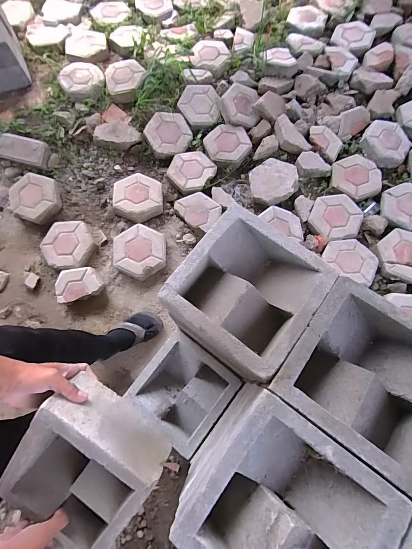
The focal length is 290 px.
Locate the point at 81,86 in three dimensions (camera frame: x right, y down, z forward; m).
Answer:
(-0.560, -0.844, 1.284)

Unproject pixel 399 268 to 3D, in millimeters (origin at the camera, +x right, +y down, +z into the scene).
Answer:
(744, -22, 1099)

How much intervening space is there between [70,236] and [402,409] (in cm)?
116.0

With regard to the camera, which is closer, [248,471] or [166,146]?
[248,471]

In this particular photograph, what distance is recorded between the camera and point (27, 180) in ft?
3.959

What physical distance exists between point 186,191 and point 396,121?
105.3 centimetres

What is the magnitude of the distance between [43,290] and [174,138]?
87.3cm

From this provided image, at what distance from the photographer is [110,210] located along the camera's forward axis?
1.221 meters

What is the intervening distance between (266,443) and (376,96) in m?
1.666

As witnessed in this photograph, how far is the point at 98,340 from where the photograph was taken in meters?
0.965

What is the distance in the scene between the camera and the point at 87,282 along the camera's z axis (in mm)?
1093

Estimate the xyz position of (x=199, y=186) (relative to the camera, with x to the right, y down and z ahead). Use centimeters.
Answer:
(-3.0, -38.0, 123.7)

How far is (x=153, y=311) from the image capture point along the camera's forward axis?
43.49 inches

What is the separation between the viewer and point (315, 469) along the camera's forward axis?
378mm

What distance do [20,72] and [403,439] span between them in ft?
5.880

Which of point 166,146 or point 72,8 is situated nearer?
point 166,146

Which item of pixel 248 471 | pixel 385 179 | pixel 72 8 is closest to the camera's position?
pixel 248 471

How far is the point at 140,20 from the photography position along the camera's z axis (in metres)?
1.551

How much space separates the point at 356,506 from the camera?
33.6 centimetres

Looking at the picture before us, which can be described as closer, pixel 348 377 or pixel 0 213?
pixel 348 377

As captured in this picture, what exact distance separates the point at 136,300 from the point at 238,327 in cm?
77.3

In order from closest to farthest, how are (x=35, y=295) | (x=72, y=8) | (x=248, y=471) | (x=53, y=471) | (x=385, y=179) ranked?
(x=248, y=471), (x=53, y=471), (x=35, y=295), (x=385, y=179), (x=72, y=8)

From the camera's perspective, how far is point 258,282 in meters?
0.495
